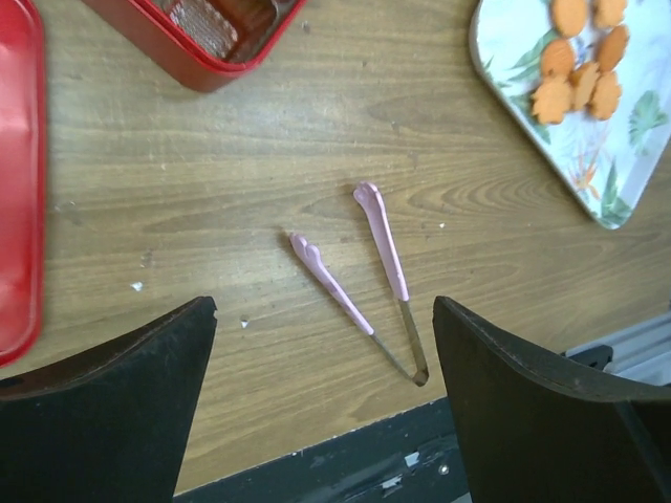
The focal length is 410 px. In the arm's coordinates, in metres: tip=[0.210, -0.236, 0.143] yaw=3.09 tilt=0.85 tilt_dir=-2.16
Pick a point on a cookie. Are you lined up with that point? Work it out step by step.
Cookie: at (553, 99)
Where the gripper would land if it went straight down: (224, 256)
Error right in the picture: about 0.284 m
Error up in the picture: about 0.119 m
Picture right, in the arm's axes = (cos(yaw), sin(yaw)) = (cos(3.09), sin(3.09)) = (-0.999, 0.052)
Picture up, in the arm's axes = (-sin(yaw), cos(yaw)) = (-0.052, -0.999)
Move = error right * picture right + error up * picture up = 0.284 * (-0.999, 0.052) + 0.119 * (-0.052, -0.999) = (-0.290, -0.104) m
Target = tip + move = (0.210, -0.236) + (-0.290, -0.104) = (-0.080, -0.340) m
Length of the move = sqrt((-0.290)^2 + (-0.104)^2) = 0.308 m
Lined up (within 0.02 m)? 0.308 >= 0.02, so no
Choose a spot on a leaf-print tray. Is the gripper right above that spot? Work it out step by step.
Leaf-print tray: at (606, 159)
Where the gripper would land if it went straight down: (224, 256)
Error right in the picture: about 0.410 m
Error up in the picture: about 0.072 m
Picture right, in the arm's axes = (cos(yaw), sin(yaw)) = (cos(3.09), sin(3.09)) = (-0.999, 0.052)
Picture up, in the arm's axes = (-sin(yaw), cos(yaw)) = (-0.052, -0.999)
Move = error right * picture right + error up * picture up = 0.410 * (-0.999, 0.052) + 0.072 * (-0.052, -0.999) = (-0.413, -0.051) m
Target = tip + move = (0.210, -0.236) + (-0.413, -0.051) = (-0.203, -0.287) m
Length of the move = sqrt((-0.413)^2 + (-0.051)^2) = 0.416 m
Lined up (within 0.02 m)? 0.416 >= 0.02, so no
